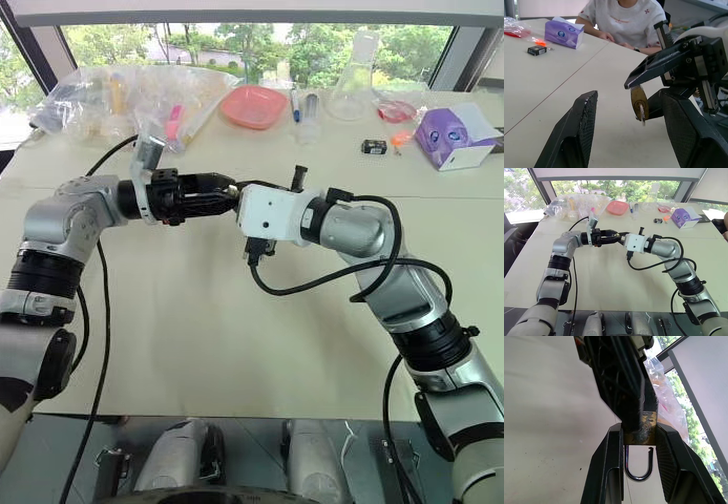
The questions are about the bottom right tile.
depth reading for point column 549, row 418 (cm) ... 21.8
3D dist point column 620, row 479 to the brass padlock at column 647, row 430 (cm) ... 4.2
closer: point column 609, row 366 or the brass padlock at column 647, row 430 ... point column 609, row 366
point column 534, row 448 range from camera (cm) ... 18.3
